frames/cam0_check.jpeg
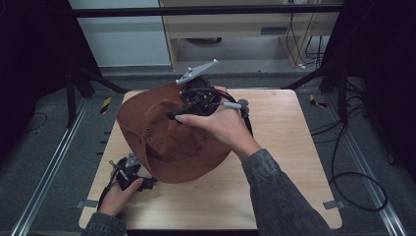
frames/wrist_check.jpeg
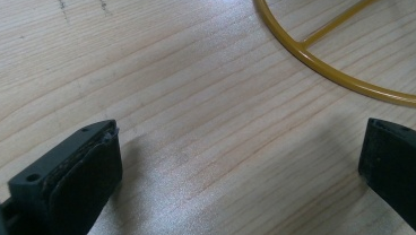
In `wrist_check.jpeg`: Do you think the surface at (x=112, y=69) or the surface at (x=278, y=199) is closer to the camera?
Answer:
The surface at (x=278, y=199) is closer.
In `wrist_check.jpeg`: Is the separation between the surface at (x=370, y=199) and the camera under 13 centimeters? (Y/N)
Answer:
Y
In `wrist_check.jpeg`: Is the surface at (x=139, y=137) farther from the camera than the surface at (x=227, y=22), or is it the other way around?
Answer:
The surface at (x=227, y=22) is the farther one.
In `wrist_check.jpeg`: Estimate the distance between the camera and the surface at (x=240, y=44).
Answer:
Roughly 14.3 centimeters.
